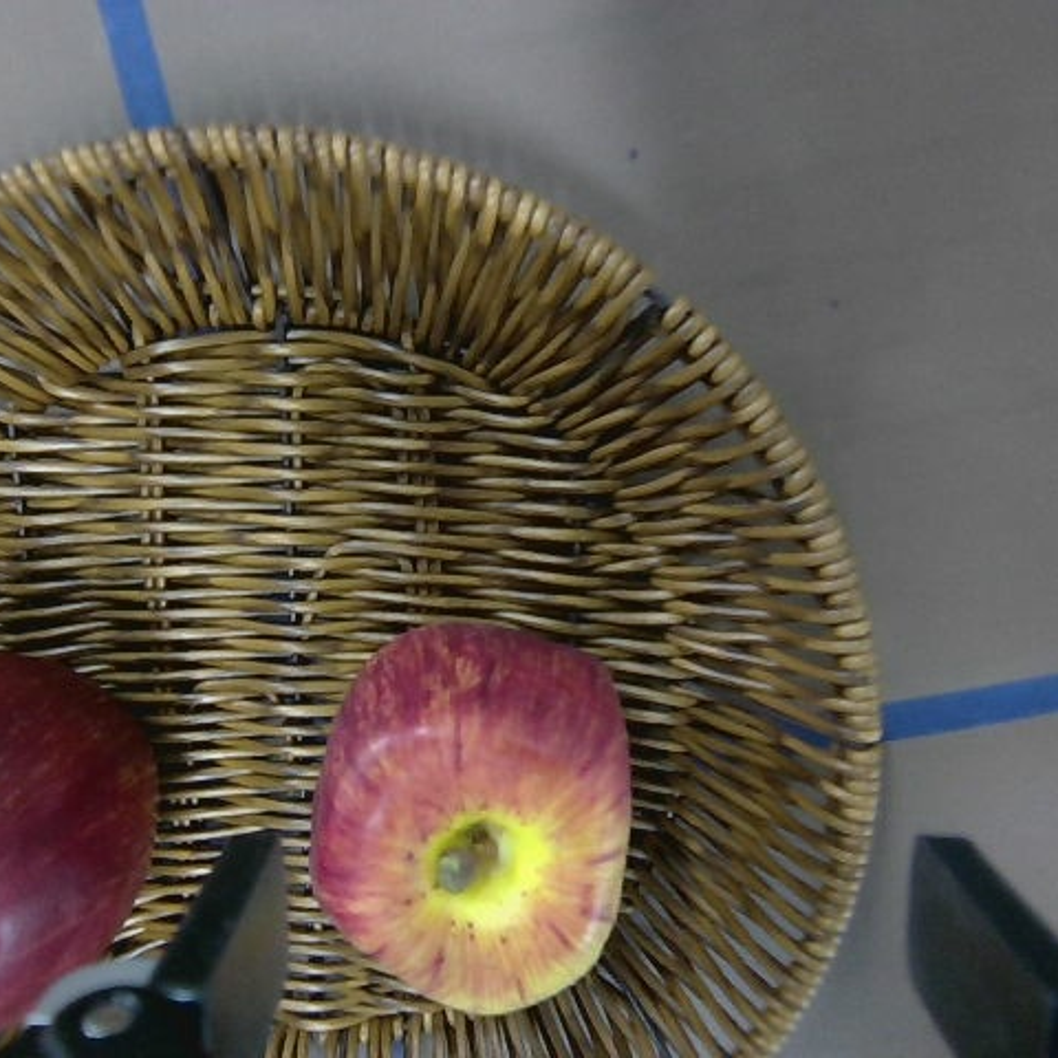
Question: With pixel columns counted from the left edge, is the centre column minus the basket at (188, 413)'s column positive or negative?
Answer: positive

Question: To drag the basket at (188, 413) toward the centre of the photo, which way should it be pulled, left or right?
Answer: right

